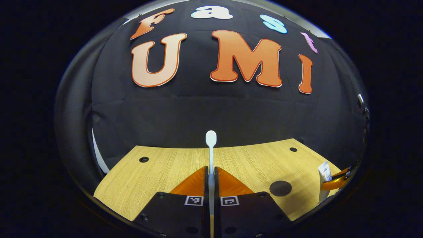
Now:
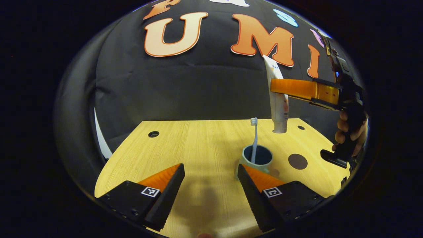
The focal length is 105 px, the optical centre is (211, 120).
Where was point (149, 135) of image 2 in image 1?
[140, 159]
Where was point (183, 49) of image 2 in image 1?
[165, 80]
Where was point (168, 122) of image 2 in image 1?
[158, 149]
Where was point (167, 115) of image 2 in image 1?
[157, 142]
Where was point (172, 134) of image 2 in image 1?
[159, 161]
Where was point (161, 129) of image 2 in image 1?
[151, 155]
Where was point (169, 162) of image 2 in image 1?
[154, 185]
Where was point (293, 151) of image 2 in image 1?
[277, 177]
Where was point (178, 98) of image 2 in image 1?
[165, 127]
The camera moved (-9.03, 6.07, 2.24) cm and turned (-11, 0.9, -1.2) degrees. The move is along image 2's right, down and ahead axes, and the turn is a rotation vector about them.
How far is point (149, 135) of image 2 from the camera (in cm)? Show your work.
Match in image 1: (140, 159)
Lens distortion: too large to triangulate
Estimated depth ≈ 44.0 cm
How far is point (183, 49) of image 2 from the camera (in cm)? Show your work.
Match in image 1: (165, 80)
Lens distortion: too large to triangulate
Estimated depth ≈ 36.0 cm
